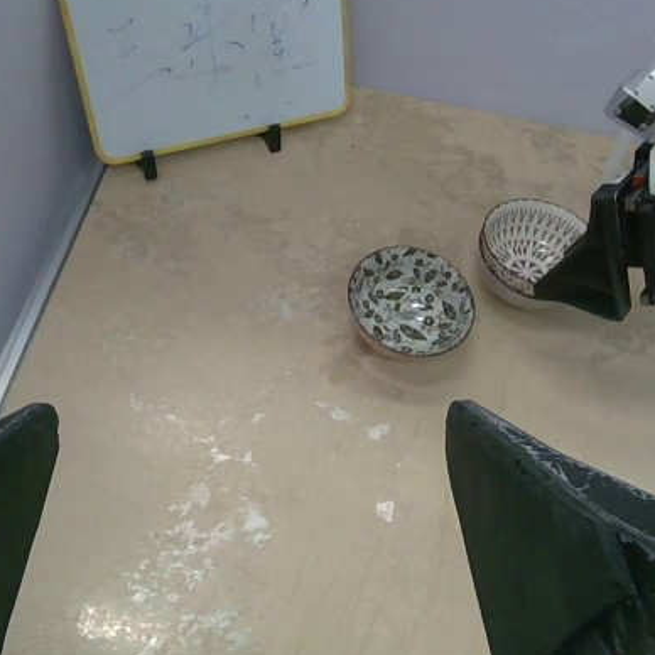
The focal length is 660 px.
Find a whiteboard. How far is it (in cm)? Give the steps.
Pixel: (205, 27)
Edges: (73, 53), (345, 23)
Size in the image = √((345 − 73)² + (53 − 23)²) = 274 px
Actual size ≈ 29.4 cm
Depth = focal length × actual size ÷ size in the image = 660 × 29.4 ÷ 274 = 70.8 cm
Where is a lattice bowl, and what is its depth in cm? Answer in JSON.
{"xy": [527, 235], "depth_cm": 66.9}
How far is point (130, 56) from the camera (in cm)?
65.1
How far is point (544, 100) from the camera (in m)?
0.806
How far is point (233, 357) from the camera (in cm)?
60.9
